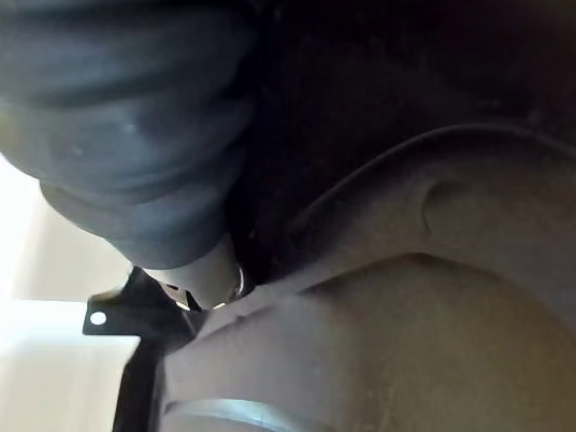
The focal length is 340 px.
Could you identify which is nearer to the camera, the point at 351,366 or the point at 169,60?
the point at 169,60

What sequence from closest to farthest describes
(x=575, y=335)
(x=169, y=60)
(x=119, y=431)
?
(x=169, y=60) → (x=575, y=335) → (x=119, y=431)

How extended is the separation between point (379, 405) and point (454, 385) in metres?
0.020

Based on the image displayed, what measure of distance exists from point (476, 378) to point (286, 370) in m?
0.051

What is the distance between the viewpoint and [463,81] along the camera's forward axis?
0.326 ft

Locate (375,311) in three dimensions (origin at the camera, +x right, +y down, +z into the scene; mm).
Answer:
(25, 28, 98)

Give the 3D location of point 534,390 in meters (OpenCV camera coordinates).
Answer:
(0.059, 0.042, 0.080)

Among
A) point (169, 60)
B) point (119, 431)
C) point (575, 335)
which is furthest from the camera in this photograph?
point (119, 431)

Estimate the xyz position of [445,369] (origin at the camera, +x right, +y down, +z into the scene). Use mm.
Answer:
(41, 40, 88)

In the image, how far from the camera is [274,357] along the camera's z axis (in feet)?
0.337

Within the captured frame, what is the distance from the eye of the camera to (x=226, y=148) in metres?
0.078

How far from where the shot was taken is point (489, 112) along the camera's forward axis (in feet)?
0.335

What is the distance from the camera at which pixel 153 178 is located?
72mm

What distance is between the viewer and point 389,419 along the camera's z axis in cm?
8.6

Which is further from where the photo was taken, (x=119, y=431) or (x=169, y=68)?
(x=119, y=431)

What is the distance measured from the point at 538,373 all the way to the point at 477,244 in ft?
0.114

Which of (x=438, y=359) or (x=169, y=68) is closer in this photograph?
(x=169, y=68)

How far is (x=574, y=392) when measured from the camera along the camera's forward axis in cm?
7.8

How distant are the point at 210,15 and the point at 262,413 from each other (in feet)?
0.325

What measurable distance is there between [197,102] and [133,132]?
0.013 meters

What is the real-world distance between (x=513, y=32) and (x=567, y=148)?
0.116ft

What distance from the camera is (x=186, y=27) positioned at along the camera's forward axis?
5.8 centimetres

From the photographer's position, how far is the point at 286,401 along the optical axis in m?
0.096
